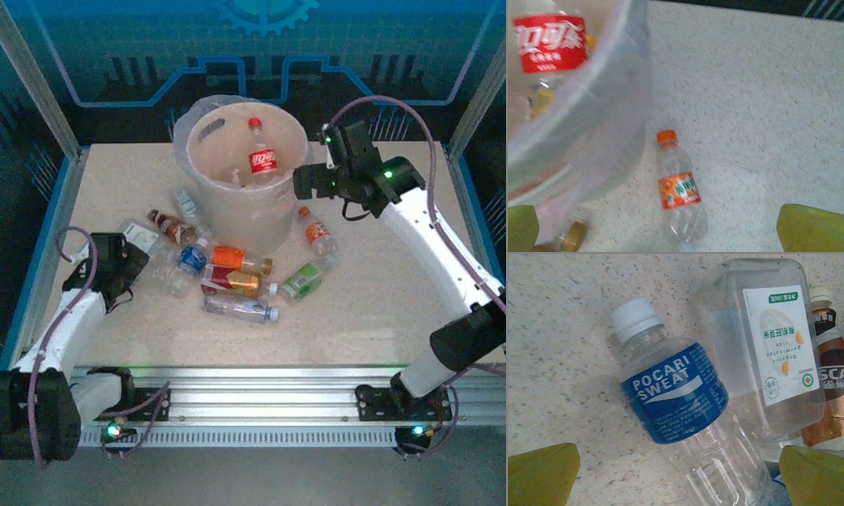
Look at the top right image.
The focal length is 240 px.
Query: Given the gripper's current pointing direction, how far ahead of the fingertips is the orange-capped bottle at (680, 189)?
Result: around 18.2 cm
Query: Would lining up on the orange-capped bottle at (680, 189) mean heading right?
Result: yes
